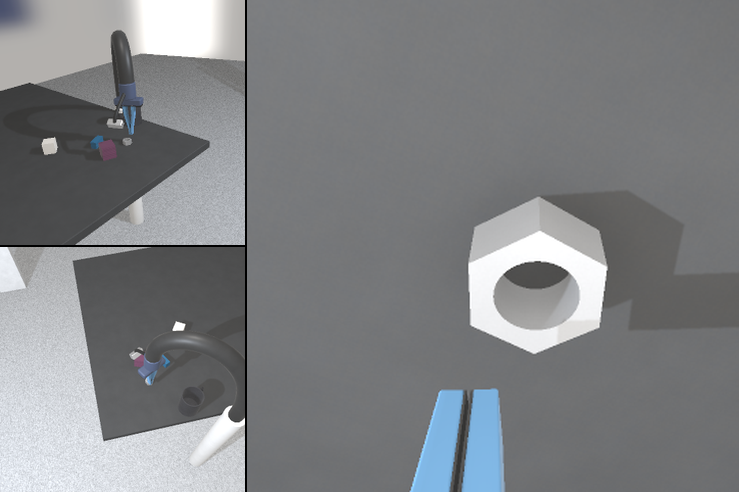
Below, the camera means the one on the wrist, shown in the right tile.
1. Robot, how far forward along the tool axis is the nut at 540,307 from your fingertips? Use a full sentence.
Only counting the approach direction, the nut at 540,307 is forward of the fingertip plane by 3.0 cm.
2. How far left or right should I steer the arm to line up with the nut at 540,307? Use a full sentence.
Lining my fingers up with the nut at 540,307 takes a sideways move of 1.6 cm to the right.
